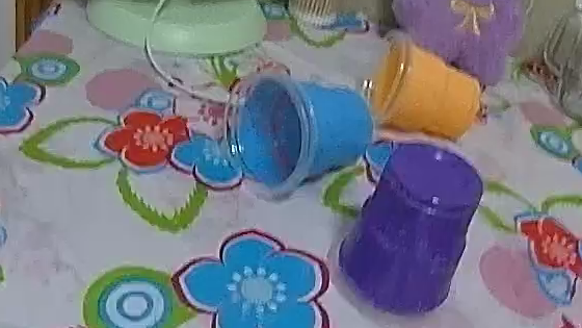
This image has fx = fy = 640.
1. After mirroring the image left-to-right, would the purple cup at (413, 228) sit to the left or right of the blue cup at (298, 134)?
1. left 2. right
1
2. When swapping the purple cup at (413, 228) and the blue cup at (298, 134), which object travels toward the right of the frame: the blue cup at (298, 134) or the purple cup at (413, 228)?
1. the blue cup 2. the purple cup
1
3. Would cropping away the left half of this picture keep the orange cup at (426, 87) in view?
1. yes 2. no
1
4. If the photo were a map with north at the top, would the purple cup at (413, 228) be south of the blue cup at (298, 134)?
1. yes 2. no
1
